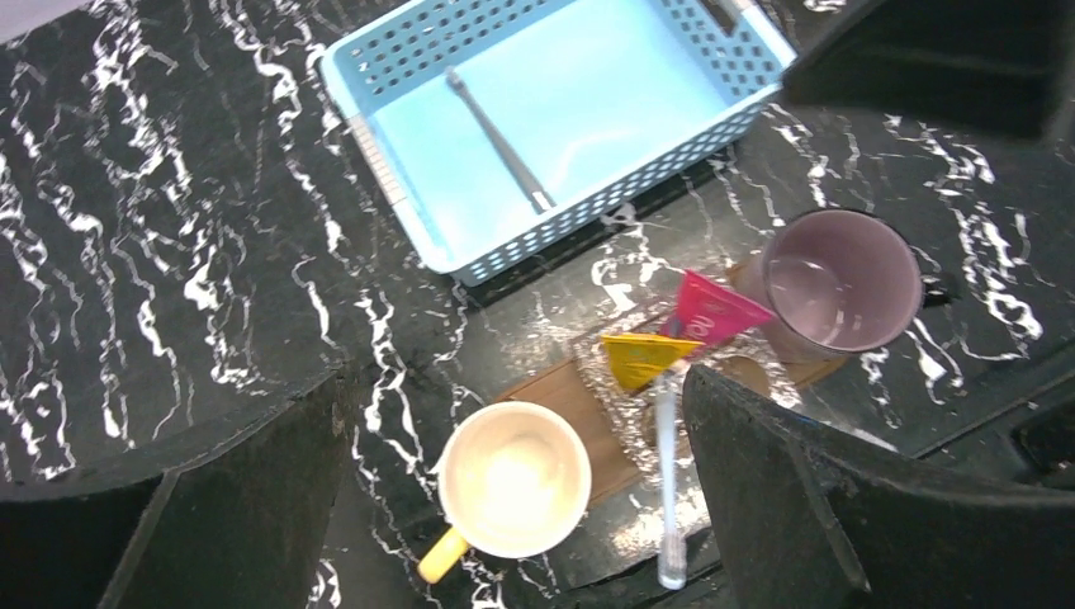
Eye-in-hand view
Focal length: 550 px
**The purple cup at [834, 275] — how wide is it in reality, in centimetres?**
9.7 centimetres

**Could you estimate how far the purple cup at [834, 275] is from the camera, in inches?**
15.2 inches

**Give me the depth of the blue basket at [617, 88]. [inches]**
18.7 inches

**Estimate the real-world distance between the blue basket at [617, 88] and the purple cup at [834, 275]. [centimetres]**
23.6 centimetres

